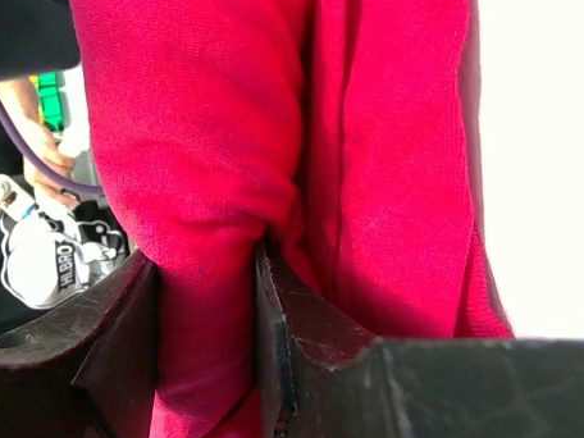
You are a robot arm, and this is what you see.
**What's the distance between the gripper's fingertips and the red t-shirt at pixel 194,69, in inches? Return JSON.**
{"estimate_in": 2.4}

